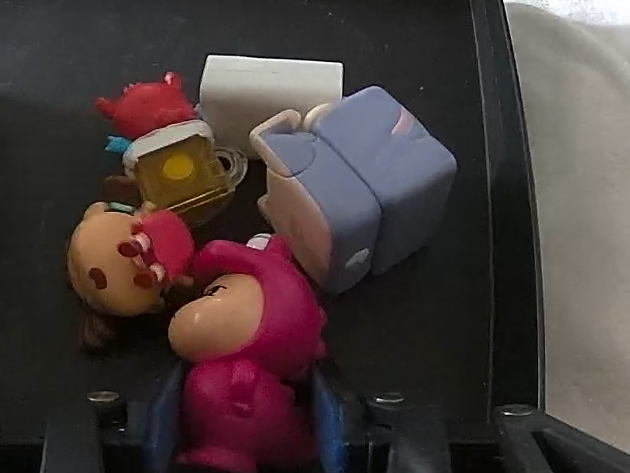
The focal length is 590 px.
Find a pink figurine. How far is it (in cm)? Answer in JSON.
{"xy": [247, 333], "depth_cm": 12.0}
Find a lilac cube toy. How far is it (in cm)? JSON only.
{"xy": [358, 190], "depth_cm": 14.2}
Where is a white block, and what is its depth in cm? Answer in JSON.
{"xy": [270, 83], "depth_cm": 17.1}
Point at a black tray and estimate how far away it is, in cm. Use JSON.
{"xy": [493, 40], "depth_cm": 20.1}
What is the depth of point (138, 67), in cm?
22.7
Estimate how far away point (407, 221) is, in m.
0.15
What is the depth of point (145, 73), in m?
0.23
